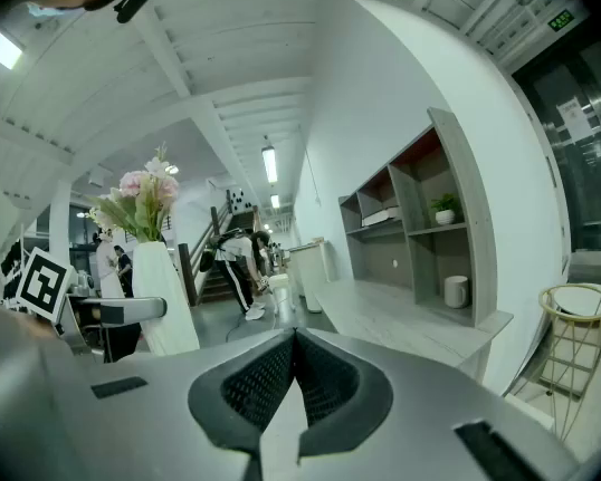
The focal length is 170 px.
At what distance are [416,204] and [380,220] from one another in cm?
16.3

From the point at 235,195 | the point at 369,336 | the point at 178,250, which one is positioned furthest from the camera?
the point at 235,195

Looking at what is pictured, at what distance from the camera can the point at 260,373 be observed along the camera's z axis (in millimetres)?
70

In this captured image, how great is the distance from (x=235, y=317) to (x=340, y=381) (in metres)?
2.306

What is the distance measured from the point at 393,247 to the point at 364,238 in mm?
314

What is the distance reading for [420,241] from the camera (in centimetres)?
56.8

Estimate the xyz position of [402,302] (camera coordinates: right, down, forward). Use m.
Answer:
(0.419, 0.251, 0.603)

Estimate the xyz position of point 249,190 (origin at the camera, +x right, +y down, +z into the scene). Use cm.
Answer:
(-122.2, -122.4, 391.5)

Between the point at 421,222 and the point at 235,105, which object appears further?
the point at 235,105

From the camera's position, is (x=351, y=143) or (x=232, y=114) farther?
(x=232, y=114)

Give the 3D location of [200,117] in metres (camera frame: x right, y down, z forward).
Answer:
(-1.135, -1.430, 1.540)

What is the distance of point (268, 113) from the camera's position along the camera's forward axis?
199.0cm

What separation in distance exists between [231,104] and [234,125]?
387mm

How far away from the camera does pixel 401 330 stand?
16.58 inches

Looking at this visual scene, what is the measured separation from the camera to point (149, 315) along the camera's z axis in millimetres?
154

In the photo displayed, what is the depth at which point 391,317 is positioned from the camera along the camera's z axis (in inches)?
20.48

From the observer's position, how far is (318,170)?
6.553 ft

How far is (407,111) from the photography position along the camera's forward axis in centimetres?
53.7

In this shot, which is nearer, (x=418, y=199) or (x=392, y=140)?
(x=418, y=199)

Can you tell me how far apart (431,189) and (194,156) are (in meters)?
3.636

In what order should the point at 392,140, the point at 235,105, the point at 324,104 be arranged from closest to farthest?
1. the point at 392,140
2. the point at 324,104
3. the point at 235,105

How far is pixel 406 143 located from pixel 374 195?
0.330m

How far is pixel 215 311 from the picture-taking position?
2.338 meters
